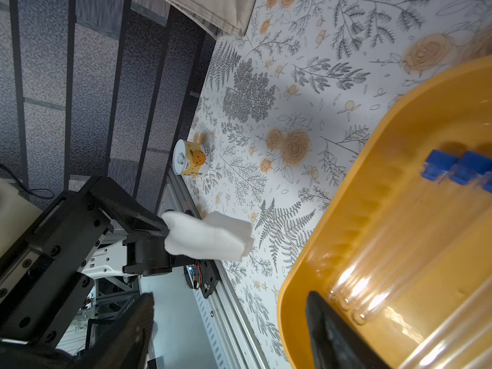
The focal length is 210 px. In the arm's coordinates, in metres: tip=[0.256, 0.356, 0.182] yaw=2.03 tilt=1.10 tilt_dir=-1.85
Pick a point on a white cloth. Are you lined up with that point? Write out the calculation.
White cloth: at (216, 237)
Where the gripper would land if lowered straight down: (378, 266)
Error right in the picture ≈ -0.052 m
Error up in the picture ≈ 0.024 m
Picture right, in the arm's axes = (cos(yaw), sin(yaw)) = (cos(2.03), sin(2.03)) = (-0.443, 0.896)
Picture up, in the arm's axes = (-sin(yaw), cos(yaw)) = (-0.896, -0.443)
Move = error right × picture right + error up × picture up = -0.052 × (-0.443, 0.896) + 0.024 × (-0.896, -0.443) = (0.002, -0.057) m
Target = tip + move = (0.256, 0.356) + (0.002, -0.057) = (0.258, 0.299) m
Length of the move = √(0.002² + (-0.057)²) = 0.057 m
Lined up (within 0.02 m)? 0.057 ≥ 0.02, so no
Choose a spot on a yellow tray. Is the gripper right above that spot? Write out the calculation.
Yellow tray: at (458, 114)
Where the gripper would land if lowered straight down: (378, 266)
Error right in the picture ≈ 0.066 m
Error up in the picture ≈ 0.104 m
Picture right, in the arm's axes = (cos(yaw), sin(yaw)) = (cos(2.03), sin(2.03)) = (-0.443, 0.896)
Picture up, in the arm's axes = (-sin(yaw), cos(yaw)) = (-0.896, -0.443)
Move = error right × picture right + error up × picture up = 0.066 × (-0.443, 0.896) + 0.104 × (-0.896, -0.443) = (-0.122, 0.013) m
Target = tip + move = (0.256, 0.356) + (-0.122, 0.013) = (0.134, 0.369) m
Length of the move = √((-0.122)² + 0.013²) = 0.123 m
Lined up (within 0.02 m)? 0.123 ≥ 0.02, so no
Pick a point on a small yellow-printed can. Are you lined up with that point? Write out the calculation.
Small yellow-printed can: at (191, 162)
Where the gripper would land if lowered straight down: (378, 266)
Error right in the picture ≈ -0.313 m
Error up in the picture ≈ 0.158 m
Picture right, in the arm's axes = (cos(yaw), sin(yaw)) = (cos(2.03), sin(2.03)) = (-0.443, 0.896)
Picture up, in the arm's axes = (-sin(yaw), cos(yaw)) = (-0.896, -0.443)
Move = error right × picture right + error up × picture up = -0.313 × (-0.443, 0.896) + 0.158 × (-0.896, -0.443) = (-0.003, -0.350) m
Target = tip + move = (0.256, 0.356) + (-0.003, -0.350) = (0.253, 0.006) m
Length of the move = √((-0.003)² + (-0.350)²) = 0.350 m
Lined up (within 0.02 m)? 0.350 ≥ 0.02, so no
